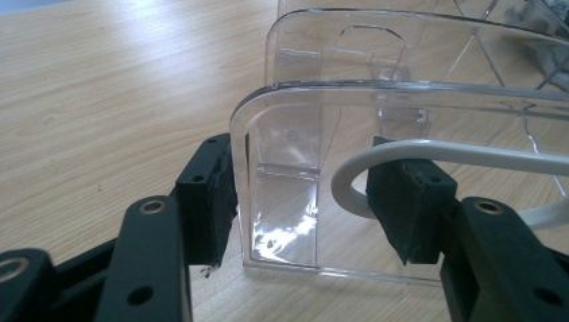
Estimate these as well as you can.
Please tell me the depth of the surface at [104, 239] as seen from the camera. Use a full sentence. The distance from the camera to the surface at [104, 239] comes out to 18.8 cm.
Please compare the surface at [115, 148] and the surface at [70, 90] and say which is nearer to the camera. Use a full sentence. Between the surface at [115, 148] and the surface at [70, 90], the one more in the foreground is the surface at [115, 148].
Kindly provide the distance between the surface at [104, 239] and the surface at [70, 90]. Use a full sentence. The actual distance between the surface at [104, 239] and the surface at [70, 90] is close to 15.9 cm.
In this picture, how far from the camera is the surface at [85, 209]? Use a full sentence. Relative to the camera, the surface at [85, 209] sits at a depth of 19.9 cm.
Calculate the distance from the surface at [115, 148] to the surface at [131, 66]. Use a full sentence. The surface at [131, 66] lies at a distance from the surface at [115, 148] of about 10.6 cm.
